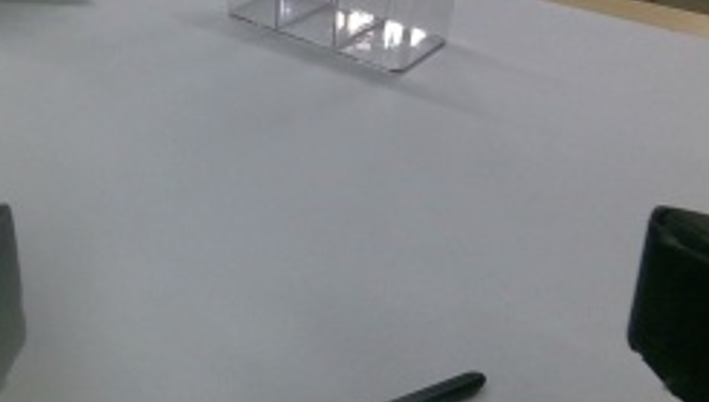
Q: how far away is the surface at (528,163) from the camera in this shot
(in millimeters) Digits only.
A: 284
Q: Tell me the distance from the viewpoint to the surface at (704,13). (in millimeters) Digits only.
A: 1391
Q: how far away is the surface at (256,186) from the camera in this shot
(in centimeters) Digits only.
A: 25.7
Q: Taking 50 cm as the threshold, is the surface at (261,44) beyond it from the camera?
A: no
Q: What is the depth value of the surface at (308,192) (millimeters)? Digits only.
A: 256
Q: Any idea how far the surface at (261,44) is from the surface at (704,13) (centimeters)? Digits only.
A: 132.2
